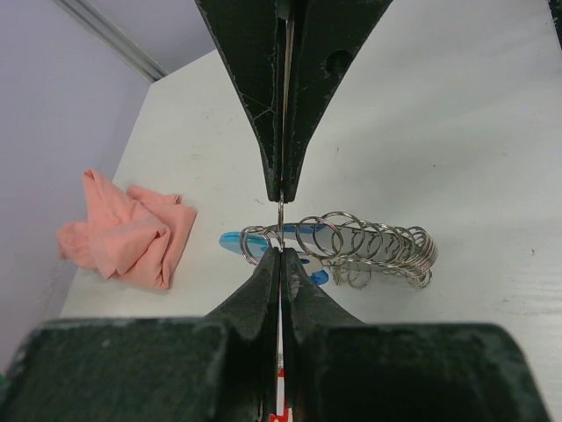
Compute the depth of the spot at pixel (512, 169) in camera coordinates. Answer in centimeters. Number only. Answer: 26.7
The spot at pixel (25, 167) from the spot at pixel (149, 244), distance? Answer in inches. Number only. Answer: 12.7
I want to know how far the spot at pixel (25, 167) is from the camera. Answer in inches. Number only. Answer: 22.5
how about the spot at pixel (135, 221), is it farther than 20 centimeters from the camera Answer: Yes
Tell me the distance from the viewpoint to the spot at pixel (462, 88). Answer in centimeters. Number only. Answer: 32.4
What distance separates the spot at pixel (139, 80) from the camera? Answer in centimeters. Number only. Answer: 78.5
